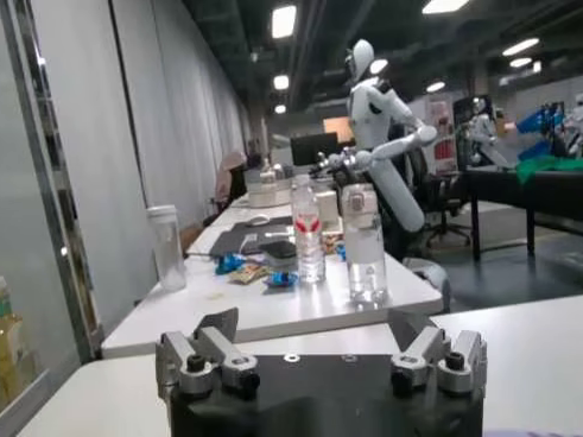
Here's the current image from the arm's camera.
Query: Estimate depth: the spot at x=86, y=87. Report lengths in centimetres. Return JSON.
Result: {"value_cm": 228.6}
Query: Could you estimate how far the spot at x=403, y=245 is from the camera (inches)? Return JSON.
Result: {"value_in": 94.4}
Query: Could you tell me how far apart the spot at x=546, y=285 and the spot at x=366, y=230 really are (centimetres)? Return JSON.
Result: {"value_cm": 248.2}
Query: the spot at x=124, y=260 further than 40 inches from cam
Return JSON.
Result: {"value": true}
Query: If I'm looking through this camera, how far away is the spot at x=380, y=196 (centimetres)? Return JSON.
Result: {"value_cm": 227.5}
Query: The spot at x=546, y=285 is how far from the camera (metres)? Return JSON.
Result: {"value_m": 2.561}
